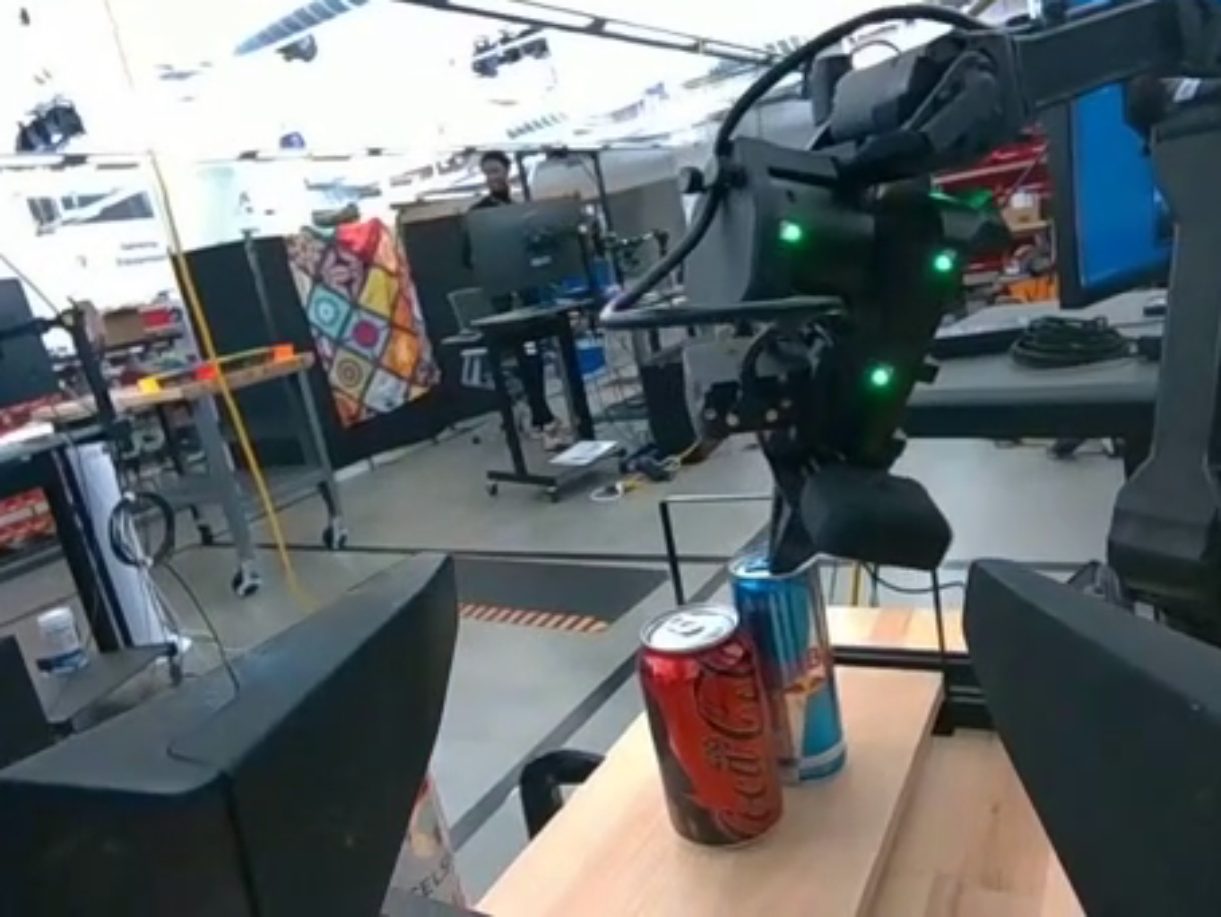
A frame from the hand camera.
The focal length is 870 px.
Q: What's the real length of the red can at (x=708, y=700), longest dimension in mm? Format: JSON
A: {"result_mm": 131}
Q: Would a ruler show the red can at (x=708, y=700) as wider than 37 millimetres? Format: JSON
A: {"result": true}
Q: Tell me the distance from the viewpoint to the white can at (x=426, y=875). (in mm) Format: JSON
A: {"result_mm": 347}
